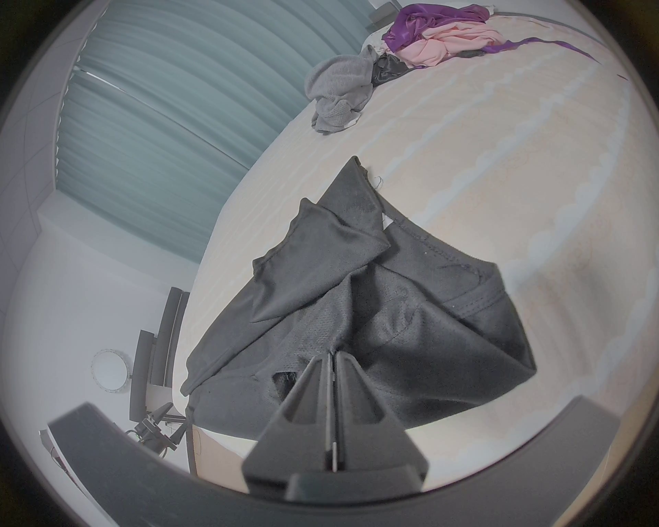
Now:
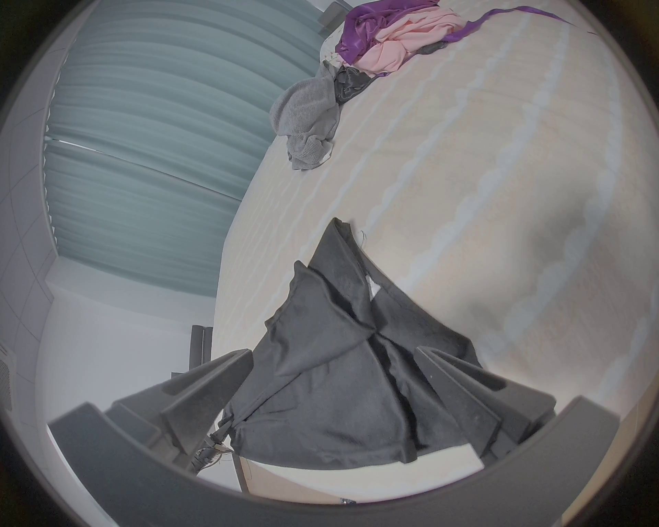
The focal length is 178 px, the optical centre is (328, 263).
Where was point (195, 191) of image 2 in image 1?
[206, 151]
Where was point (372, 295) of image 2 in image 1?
[384, 226]
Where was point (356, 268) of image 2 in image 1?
[370, 197]
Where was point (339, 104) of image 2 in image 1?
[373, 85]
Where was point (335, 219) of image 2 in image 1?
[355, 157]
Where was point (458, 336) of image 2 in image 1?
[480, 263]
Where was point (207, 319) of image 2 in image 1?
[187, 284]
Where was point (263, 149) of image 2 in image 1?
[284, 123]
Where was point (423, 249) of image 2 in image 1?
[443, 188]
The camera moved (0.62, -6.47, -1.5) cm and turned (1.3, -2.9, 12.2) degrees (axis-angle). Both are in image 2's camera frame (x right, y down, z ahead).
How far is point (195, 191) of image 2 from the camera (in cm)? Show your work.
Match in image 1: (206, 151)
Lens distortion: too large to triangulate
Depth ≈ 127.7 cm
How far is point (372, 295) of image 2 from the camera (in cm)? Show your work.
Match in image 1: (384, 226)
Lens distortion: small
With the camera's turn undone = (384, 226) rotated by (-1.3, 2.9, -12.2) degrees = (385, 218)
Disparity in y = 218 − 295 = -77 px
Pixels from centre = 218 − 263 = -45 px
Depth = (focal length × move down − pixels from centre × move ahead) ÷ disparity = (178 × (-6.47) − (-45) × (-1.5)) ÷ (-77) = (-1151.66 − 67.5) ÷ (-77) = -1219.16 ÷ (-77) = 15.8 cm
